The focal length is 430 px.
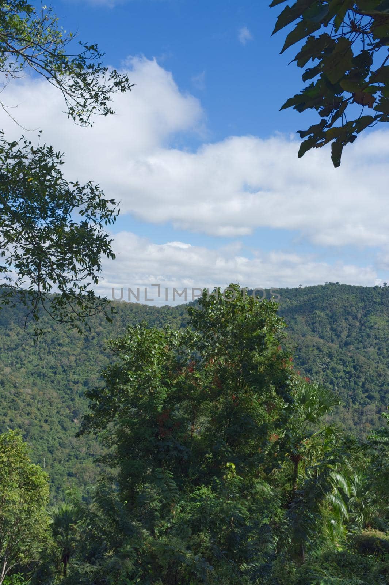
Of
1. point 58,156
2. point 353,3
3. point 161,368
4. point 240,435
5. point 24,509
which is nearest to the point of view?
point 353,3

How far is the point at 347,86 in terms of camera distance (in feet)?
4.08

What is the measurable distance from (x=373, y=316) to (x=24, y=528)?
67.7 meters

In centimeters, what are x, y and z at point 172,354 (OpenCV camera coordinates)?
(-52, 149, 1020)

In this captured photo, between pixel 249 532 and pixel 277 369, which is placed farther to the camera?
pixel 277 369

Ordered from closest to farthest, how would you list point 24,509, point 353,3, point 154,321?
point 353,3, point 24,509, point 154,321

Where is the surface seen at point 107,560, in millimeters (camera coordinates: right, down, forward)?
(-940, 2894, 4617)

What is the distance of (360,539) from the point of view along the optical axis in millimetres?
7426

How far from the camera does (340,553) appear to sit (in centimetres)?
512

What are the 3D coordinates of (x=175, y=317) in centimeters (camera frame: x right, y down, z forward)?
(-256, 336, 5653)

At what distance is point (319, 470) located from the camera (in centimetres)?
601

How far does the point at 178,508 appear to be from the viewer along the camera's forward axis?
5906mm

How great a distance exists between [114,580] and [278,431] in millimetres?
4401

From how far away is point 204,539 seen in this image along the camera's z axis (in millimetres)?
4711

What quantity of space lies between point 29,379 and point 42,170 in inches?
3137

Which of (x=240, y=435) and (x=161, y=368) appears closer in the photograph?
(x=240, y=435)

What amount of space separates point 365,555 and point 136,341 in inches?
234

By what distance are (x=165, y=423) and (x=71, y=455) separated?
178 ft

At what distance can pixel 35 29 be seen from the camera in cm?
465

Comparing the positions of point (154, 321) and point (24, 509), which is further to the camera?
point (154, 321)

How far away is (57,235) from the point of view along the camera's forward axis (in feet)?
13.7

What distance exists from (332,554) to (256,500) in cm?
160

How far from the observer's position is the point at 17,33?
4496 millimetres
